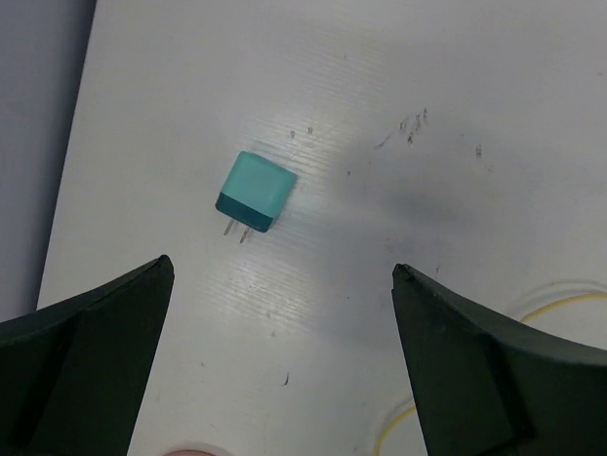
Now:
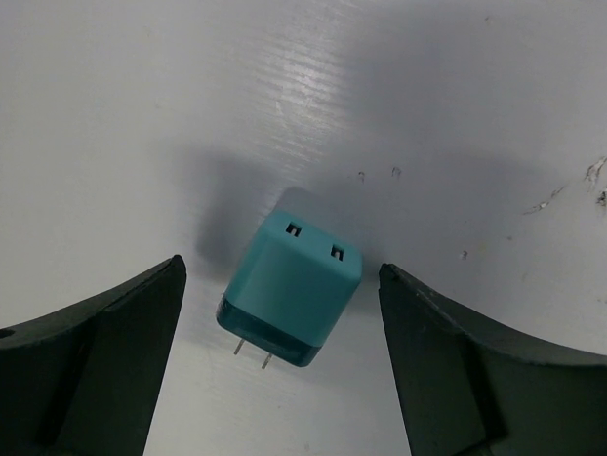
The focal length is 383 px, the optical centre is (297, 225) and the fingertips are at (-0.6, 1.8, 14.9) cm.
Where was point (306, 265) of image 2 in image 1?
[263, 170]
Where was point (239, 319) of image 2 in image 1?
[229, 202]
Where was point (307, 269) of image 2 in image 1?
[265, 172]
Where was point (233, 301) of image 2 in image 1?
[226, 192]
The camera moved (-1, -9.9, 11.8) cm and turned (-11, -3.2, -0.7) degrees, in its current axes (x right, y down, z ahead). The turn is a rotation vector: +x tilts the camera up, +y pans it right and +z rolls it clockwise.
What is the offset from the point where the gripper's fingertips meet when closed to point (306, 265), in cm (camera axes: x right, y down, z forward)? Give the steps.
In image 1: (263, 170)
Lens distortion: small
With the camera's turn undone = (263, 170) rotated by (11, 3.2, 0.7) degrees = (285, 92)
Disparity in y = 92 - 265 = -173 px
Pixels from centre = 92 - 225 = -133 px
Depth = (focal length * move down - pixels from centre * move ahead) / disparity = (383 * (-9.9) - (-133) * 11.8) / (-173) = (-3791.7 - (-1569.4)) / (-173) = -2222.3 / (-173) = 12.8 cm
Right of the camera = (x - centre x) * depth / focal length = (306 - 297) * 12.8 / 383 = 0.3 cm
Down from the camera = (y - centre y) * depth / focal length = (265 - 225) * 12.8 / 383 = 1.3 cm
Offset = (right, down, depth) - fingertips = (0.3, 1.3, 12.8) - (-0.6, 1.8, 14.9) = (0.9, -0.5, -2.1) cm
Between the fingers? no
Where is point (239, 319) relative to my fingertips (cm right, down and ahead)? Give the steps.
In image 1: (229, 202)
Lens distortion: small
With the camera's turn undone = (229, 202) rotated by (11, 3.2, 0.7) degrees = (250, 126)
Disparity in y = 126 - 319 = -193 px
Pixels from centre = 126 - 225 = -99 px
Depth = (focal length * move down - pixels from centre * move ahead) / disparity = (383 * (-9.9) - (-99) * 11.8) / (-193) = (-3791.7 - (-1168.2)) / (-193) = -2623.5 / (-193) = 13.6 cm
Right of the camera = (x - centre x) * depth / focal length = (239 - 297) * 13.6 / 383 = -2.1 cm
Down from the camera = (y - centre y) * depth / focal length = (319 - 225) * 13.6 / 383 = 3.3 cm
Offset = (right, down, depth) - fingertips = (-2.1, 3.3, 13.6) - (-0.6, 1.8, 14.9) = (-1.5, 1.5, -1.3) cm
Between the fingers? yes
